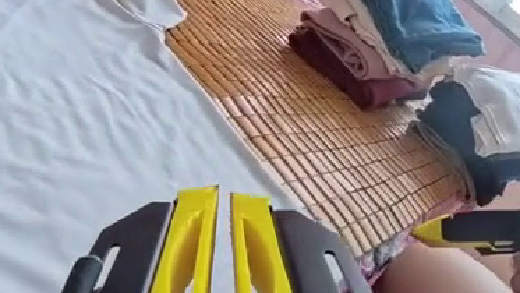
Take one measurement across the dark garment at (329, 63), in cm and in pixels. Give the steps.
Real size ≈ 32.9 cm
Edge pixels: (289, 42), (398, 101)
Size in pixels = √((398 - 289)² + (101 - 42)²) = 124 px
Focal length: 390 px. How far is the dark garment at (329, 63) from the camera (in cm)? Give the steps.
Distance from the camera = focal length × real size / size in pixels = 390 × 32.9 / 124 = 103.5 cm
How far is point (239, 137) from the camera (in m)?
0.565
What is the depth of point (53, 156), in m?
0.393
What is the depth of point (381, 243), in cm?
58.9
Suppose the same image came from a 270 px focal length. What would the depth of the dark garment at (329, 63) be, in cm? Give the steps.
Distance from the camera = focal length × real size / size in pixels = 270 × 32.9 / 124 = 71.6 cm
